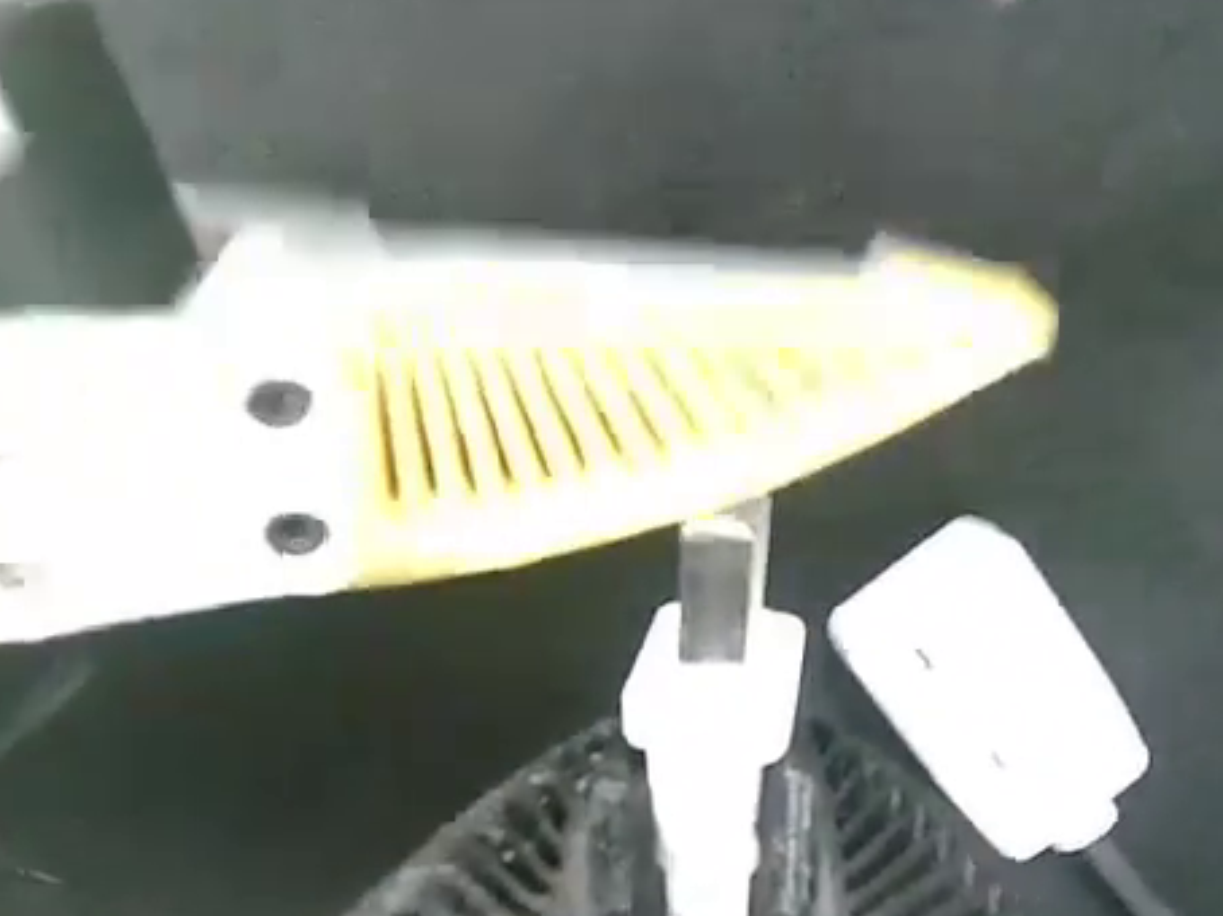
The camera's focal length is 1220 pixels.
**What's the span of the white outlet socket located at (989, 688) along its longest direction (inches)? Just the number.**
2.2

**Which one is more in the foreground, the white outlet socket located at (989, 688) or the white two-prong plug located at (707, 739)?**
white two-prong plug

